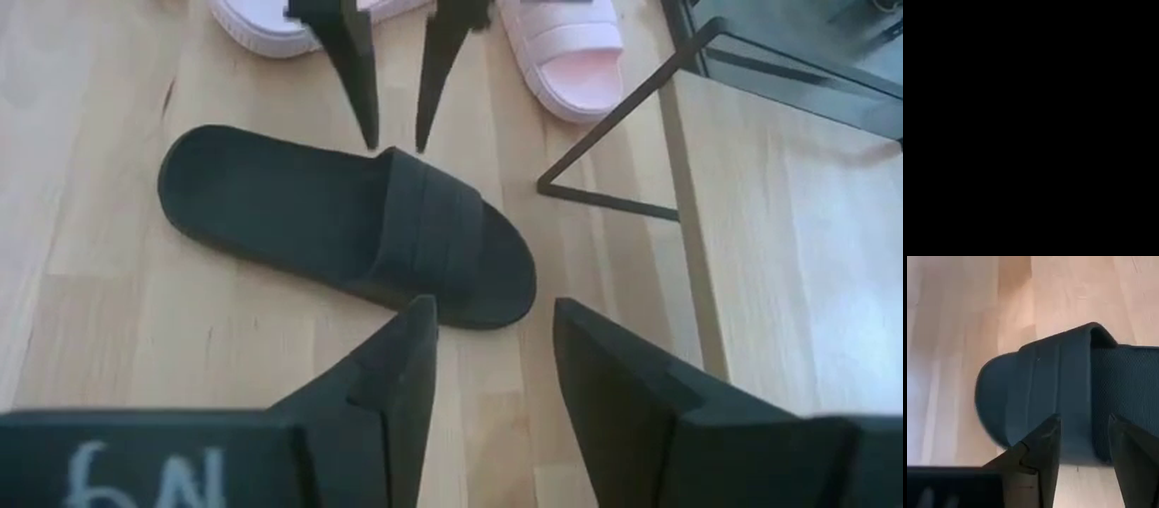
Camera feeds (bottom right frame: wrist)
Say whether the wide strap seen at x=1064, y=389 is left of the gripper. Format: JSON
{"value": true}
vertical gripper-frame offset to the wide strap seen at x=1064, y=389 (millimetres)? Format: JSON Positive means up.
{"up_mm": 4}
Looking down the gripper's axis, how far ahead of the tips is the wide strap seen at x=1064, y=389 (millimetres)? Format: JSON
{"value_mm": 36}
